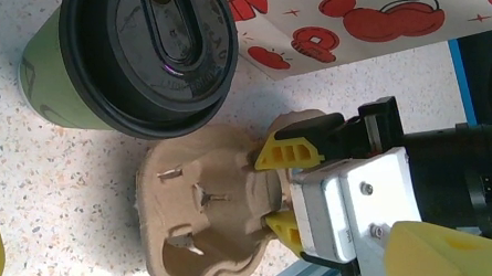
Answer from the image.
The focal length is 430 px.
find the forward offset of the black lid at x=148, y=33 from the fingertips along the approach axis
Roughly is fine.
approximately 4 inches
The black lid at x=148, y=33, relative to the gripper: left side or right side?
left
